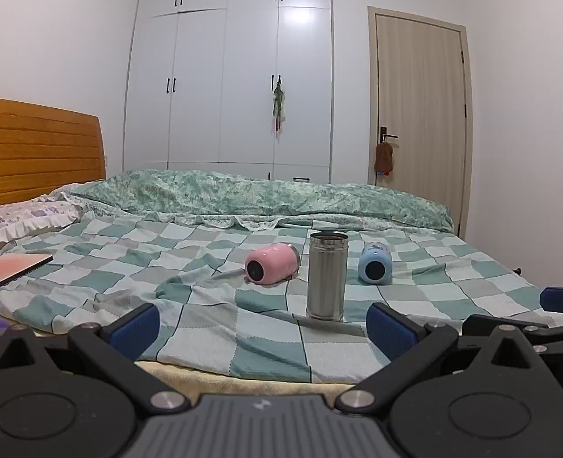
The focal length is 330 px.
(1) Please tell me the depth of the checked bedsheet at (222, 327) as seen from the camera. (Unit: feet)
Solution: 1.5 feet
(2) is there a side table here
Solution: no
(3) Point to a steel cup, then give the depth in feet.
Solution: (327, 277), 1.7 feet
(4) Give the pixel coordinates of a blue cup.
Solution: (374, 264)
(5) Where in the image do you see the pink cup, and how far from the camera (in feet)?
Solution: (271, 264), 2.2 feet
